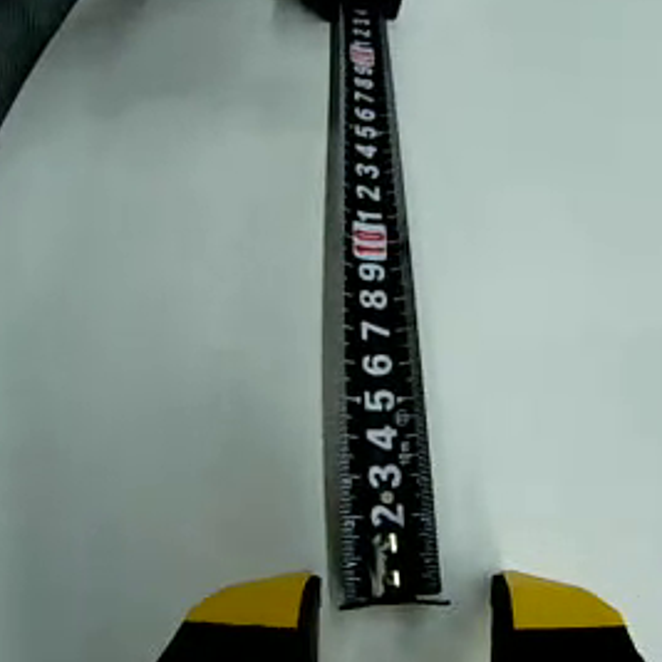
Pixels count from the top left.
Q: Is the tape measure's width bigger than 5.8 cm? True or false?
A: false
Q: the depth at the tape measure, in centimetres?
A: 13.0 cm
